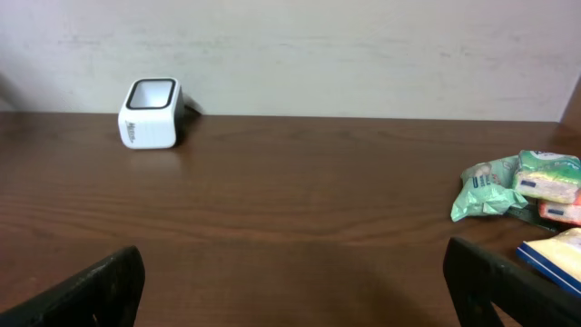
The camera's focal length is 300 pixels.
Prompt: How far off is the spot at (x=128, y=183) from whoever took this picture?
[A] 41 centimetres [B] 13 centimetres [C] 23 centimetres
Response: [A] 41 centimetres

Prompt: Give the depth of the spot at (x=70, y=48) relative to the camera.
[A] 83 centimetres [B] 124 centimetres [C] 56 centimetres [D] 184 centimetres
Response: [C] 56 centimetres

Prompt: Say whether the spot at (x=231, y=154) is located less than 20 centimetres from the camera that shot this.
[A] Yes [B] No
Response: [B] No

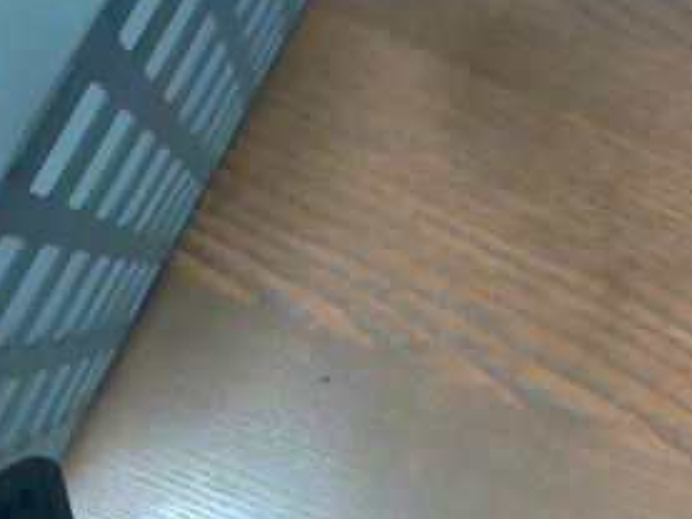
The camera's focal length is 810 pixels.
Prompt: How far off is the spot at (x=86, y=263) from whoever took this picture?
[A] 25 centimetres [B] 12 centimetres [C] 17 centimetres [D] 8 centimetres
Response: [A] 25 centimetres

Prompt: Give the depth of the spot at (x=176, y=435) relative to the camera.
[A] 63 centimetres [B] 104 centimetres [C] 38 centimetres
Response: [C] 38 centimetres

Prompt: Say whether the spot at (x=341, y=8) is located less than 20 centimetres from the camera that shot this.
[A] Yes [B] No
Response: [B] No

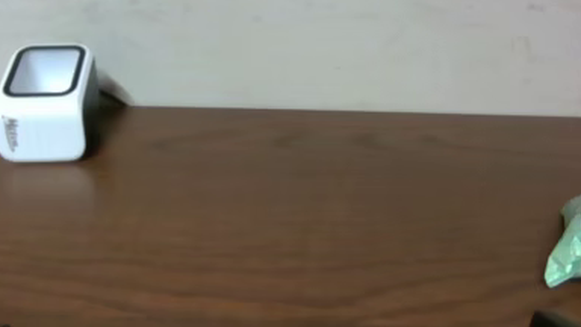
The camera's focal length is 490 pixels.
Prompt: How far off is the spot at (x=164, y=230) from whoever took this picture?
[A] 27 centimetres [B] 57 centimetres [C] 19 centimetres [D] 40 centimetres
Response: [D] 40 centimetres

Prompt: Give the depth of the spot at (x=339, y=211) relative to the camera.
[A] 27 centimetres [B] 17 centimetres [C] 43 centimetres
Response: [C] 43 centimetres

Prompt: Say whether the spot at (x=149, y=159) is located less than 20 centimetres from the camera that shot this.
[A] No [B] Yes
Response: [A] No

